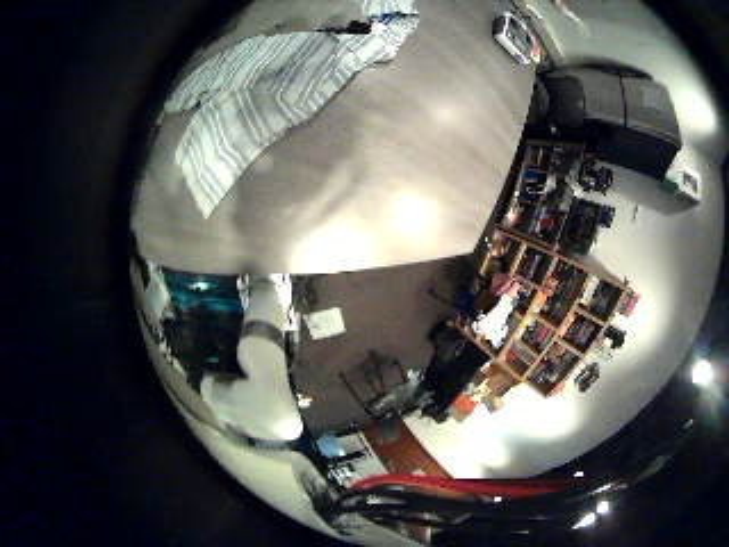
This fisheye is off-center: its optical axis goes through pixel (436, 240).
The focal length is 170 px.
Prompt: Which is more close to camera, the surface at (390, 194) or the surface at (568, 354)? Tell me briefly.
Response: That would be the surface at (390, 194).

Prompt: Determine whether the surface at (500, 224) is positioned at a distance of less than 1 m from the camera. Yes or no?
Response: no

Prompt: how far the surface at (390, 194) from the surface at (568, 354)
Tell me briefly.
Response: Roughly 2.26 m.

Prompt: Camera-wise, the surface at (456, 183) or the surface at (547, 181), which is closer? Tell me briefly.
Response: The surface at (456, 183) is in front.

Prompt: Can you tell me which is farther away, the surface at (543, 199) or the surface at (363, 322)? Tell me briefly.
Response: Looks like the surface at (543, 199).

